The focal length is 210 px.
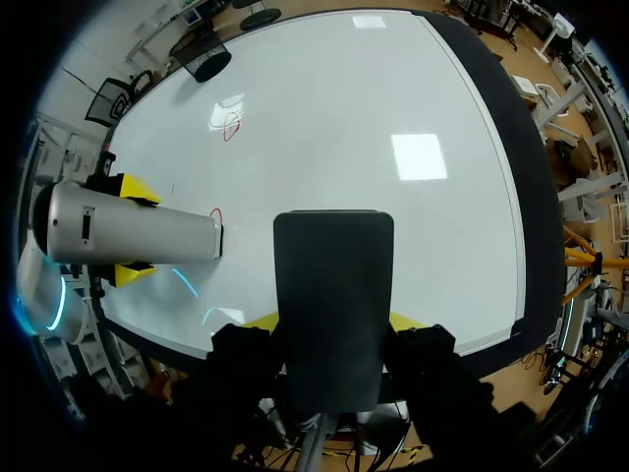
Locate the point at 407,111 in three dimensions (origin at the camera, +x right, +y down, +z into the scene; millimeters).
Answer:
(91, -143, 194)

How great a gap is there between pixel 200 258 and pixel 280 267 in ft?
0.48

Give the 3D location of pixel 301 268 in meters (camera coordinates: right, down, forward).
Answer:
(-0.011, 0.013, 0.080)

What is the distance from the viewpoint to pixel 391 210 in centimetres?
19.1

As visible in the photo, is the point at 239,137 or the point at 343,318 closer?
the point at 343,318

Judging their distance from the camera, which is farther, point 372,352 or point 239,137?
point 239,137

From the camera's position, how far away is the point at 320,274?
80 millimetres

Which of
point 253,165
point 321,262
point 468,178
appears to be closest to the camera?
point 321,262

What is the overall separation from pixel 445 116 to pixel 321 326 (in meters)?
0.25

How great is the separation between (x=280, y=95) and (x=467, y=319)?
1.131 ft

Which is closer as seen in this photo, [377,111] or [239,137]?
[377,111]

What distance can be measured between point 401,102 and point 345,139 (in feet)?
0.28

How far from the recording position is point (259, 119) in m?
0.22

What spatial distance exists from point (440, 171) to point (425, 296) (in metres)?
0.13

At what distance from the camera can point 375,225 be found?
7.9cm

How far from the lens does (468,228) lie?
17.8 cm

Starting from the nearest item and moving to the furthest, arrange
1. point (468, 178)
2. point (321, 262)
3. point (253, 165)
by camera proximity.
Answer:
point (321, 262) → point (468, 178) → point (253, 165)

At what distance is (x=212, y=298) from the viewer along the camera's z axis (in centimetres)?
21.4

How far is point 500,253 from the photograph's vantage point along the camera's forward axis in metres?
0.17

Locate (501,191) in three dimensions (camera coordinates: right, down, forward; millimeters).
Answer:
(201, -53, 173)

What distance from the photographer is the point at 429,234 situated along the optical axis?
18.4 centimetres

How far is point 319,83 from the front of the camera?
0.691 feet

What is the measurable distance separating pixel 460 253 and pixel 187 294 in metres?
0.33
